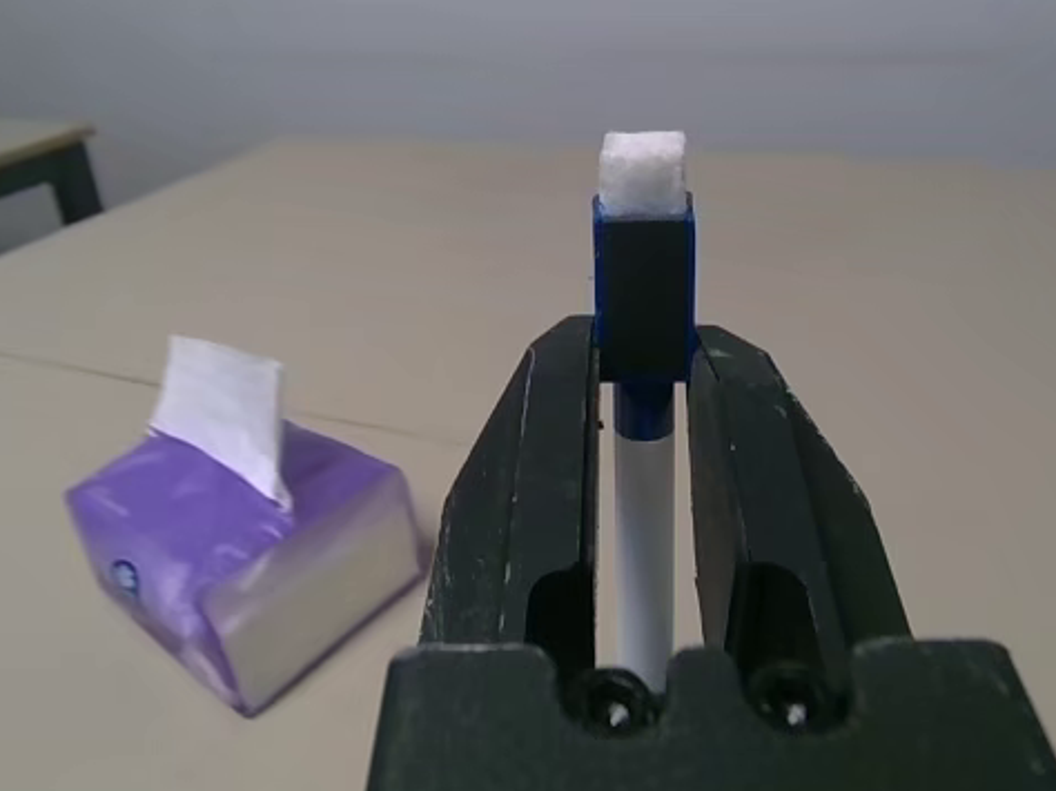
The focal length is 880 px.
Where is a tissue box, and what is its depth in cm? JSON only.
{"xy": [250, 587], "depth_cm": 32.5}
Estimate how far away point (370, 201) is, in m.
0.92
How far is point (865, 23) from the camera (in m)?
1.20
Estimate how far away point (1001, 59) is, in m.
1.15
